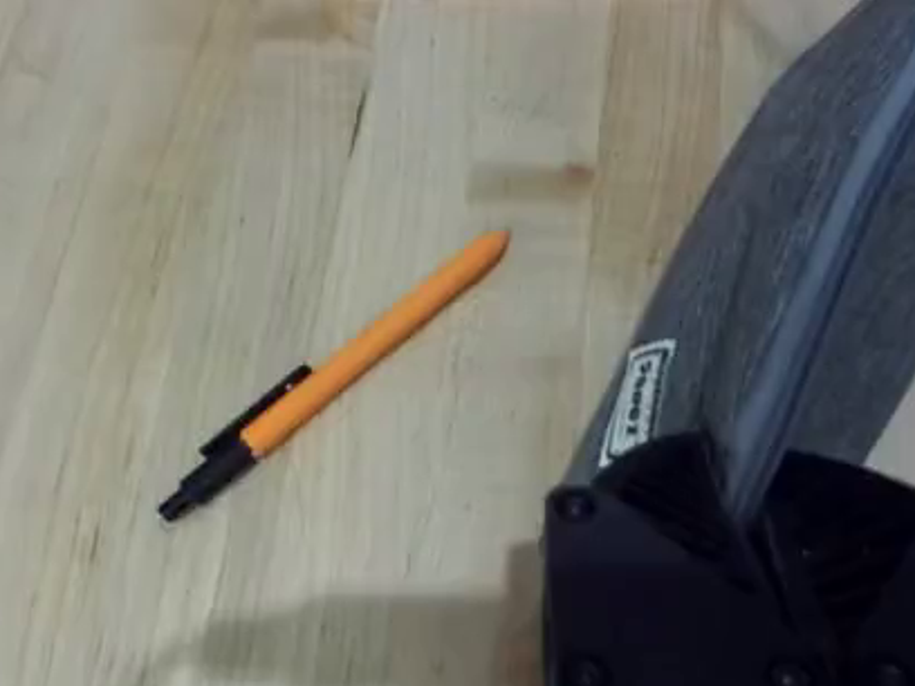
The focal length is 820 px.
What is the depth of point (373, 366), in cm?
27.7
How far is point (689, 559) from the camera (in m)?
0.14
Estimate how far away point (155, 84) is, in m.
0.31
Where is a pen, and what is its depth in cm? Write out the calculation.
Pixel: (290, 404)
Edge pixels: (160, 511), (502, 231)
Apparent size = √((502 − 160)² + (511 − 231)²) = 442 px
Physical size ≈ 14.5 cm
Distance = focal length × physical size / apparent size = 820 × 14.5 / 442 = 26.9 cm
